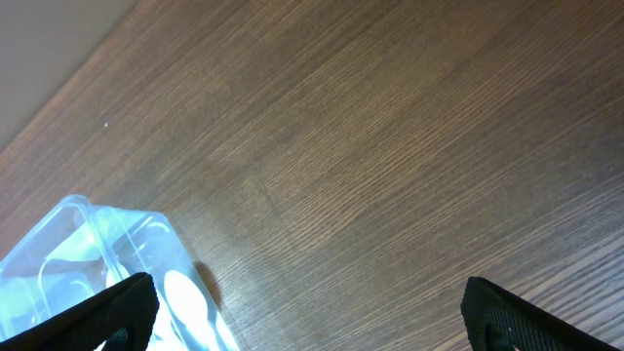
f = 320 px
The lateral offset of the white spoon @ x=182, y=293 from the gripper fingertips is 0.126 m left.
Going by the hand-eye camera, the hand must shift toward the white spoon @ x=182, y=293 down.
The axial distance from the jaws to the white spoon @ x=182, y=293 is 0.161 m.
